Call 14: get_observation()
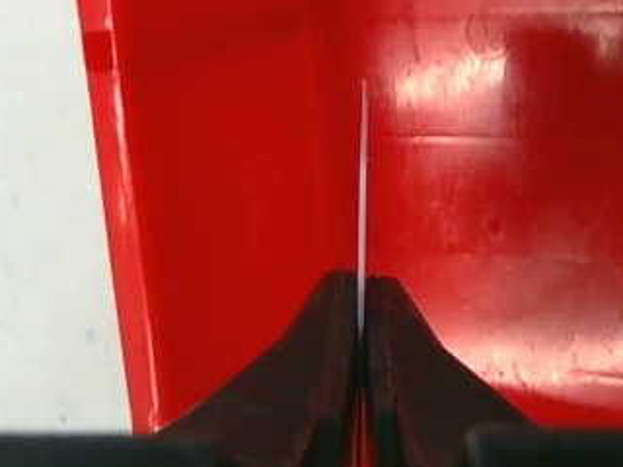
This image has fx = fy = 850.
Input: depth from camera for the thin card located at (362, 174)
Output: 21.8 cm
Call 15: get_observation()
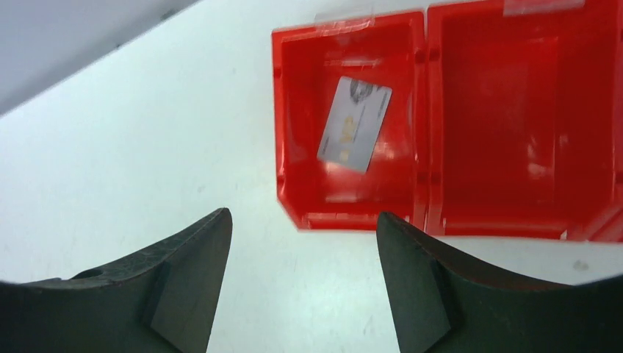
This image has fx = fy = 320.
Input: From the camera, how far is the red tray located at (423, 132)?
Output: 23.5 cm
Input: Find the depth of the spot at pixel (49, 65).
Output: 39.8 cm
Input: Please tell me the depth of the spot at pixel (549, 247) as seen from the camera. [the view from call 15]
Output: 28.4 cm
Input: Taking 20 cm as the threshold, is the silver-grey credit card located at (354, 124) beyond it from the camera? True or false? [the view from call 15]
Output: True
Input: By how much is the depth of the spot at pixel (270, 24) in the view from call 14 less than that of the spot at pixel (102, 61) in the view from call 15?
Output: 21.9 cm
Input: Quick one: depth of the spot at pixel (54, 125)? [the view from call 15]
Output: 44.3 cm
